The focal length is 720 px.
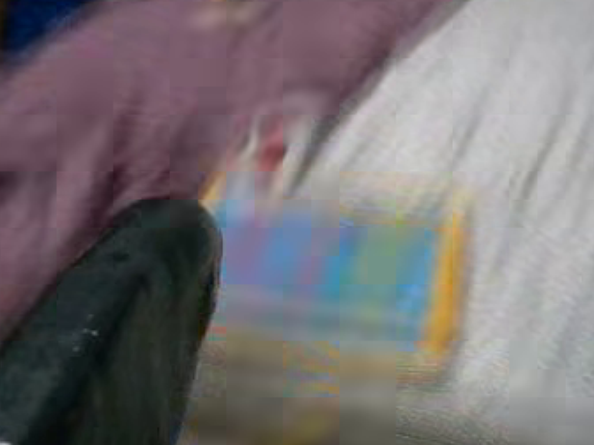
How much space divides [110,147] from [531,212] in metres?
0.293

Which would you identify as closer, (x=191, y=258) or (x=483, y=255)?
(x=191, y=258)

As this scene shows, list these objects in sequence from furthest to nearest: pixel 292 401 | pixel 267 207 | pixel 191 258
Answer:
pixel 267 207
pixel 292 401
pixel 191 258

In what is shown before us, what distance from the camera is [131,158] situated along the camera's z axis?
1.581ft

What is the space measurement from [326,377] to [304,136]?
246 mm

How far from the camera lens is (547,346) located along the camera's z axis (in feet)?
1.314

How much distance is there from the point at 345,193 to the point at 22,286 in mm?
220

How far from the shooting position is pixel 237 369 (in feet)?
1.351

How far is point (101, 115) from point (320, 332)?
244mm

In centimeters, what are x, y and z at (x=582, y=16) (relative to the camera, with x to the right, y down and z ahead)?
(35.6, -25.8, 84.9)

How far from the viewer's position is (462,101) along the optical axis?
0.666 metres

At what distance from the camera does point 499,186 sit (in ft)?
1.781

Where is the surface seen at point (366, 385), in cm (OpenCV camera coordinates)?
(3.8, 8.9, 39.1)

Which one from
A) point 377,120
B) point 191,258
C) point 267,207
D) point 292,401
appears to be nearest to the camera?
point 191,258

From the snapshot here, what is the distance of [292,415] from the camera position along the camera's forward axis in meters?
0.401

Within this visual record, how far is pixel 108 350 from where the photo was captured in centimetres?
6.7

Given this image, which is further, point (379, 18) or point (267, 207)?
point (379, 18)

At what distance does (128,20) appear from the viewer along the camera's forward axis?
2.713 feet

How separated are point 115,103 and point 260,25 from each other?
0.987 ft

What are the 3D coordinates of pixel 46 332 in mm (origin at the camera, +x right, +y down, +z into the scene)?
(-22, 10, 68)

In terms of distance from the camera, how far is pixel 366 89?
698 millimetres

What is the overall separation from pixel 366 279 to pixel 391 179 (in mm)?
129

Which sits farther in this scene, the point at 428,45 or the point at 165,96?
the point at 428,45
